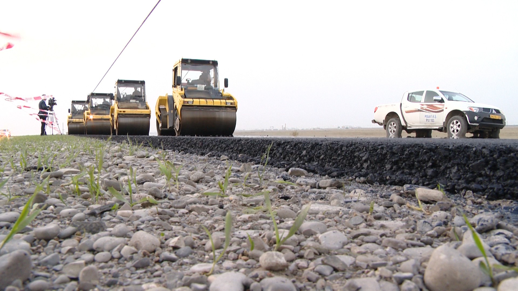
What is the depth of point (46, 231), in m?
1.730
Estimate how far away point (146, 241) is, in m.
1.638
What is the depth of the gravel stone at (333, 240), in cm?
170.9
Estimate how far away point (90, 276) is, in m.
1.338
